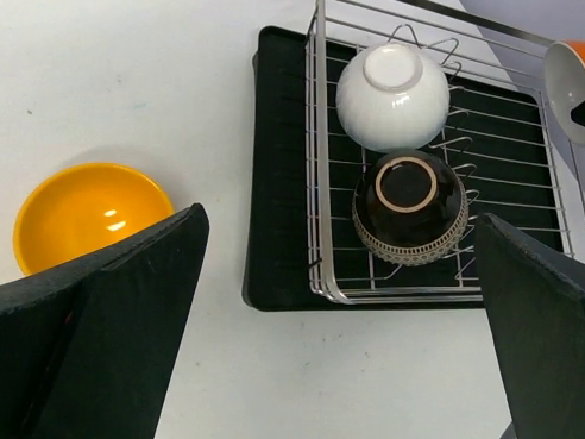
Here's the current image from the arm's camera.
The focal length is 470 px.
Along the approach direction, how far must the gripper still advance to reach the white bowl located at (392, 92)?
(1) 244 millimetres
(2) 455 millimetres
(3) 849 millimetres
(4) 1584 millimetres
(1)
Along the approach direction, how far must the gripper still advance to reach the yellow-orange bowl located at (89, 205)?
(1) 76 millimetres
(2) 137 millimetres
(2)
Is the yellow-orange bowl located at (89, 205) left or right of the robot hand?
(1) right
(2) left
(2)
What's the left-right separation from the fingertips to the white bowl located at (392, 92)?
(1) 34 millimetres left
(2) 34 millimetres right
(2)
